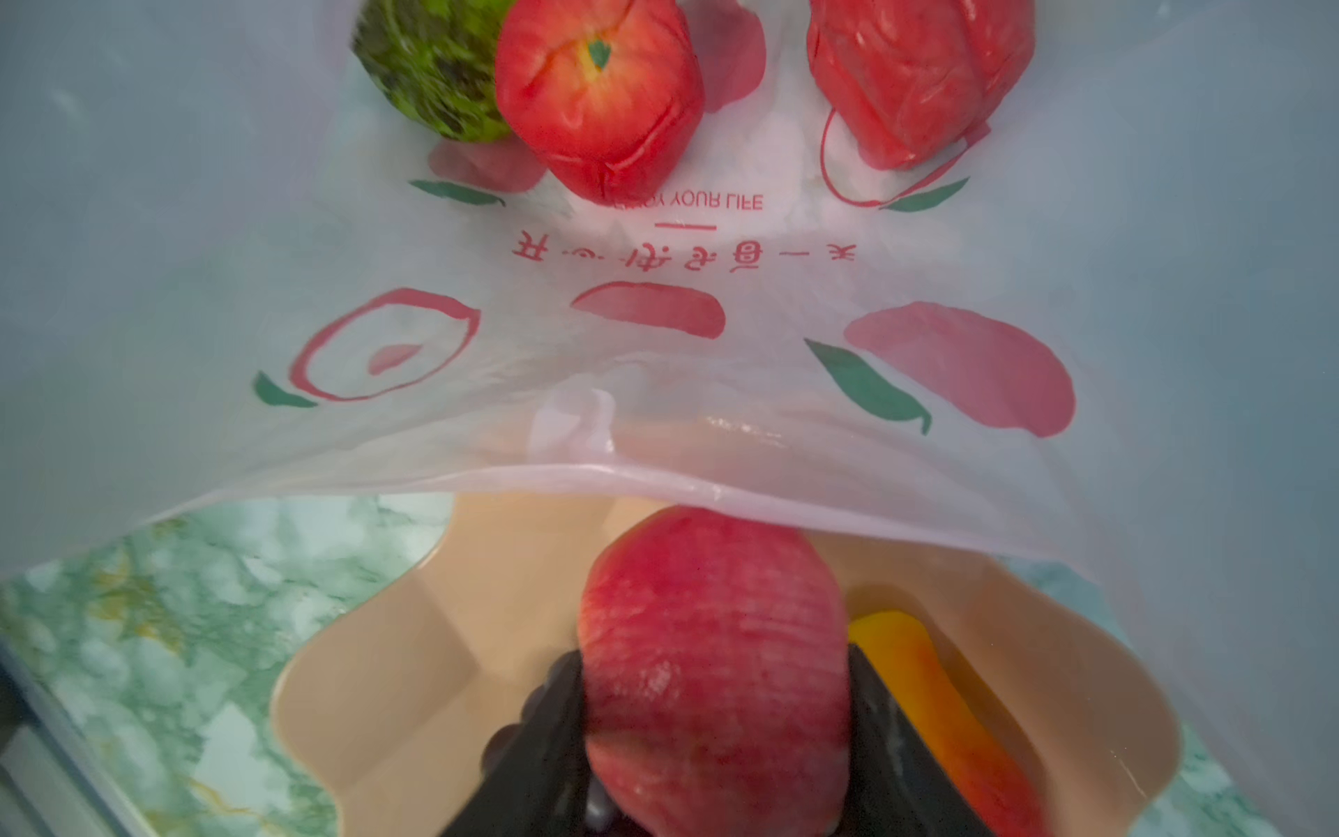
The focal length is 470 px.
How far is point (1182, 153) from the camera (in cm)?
17.9
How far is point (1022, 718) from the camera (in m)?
0.131
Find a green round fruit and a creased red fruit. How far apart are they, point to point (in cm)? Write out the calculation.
Green round fruit: pixel (425, 44), depth ≈ 16.7 cm
Creased red fruit: pixel (713, 614), depth ≈ 7.8 cm
Difference in the image plane ≈ 18.5 cm
Depth difference = 16.7 − 7.8 = 8.9 cm
Total distance = √(difference in the image plane² + depth difference²) = √(18.5² + 8.9²) = 20.5 cm
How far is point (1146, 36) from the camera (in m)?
0.184
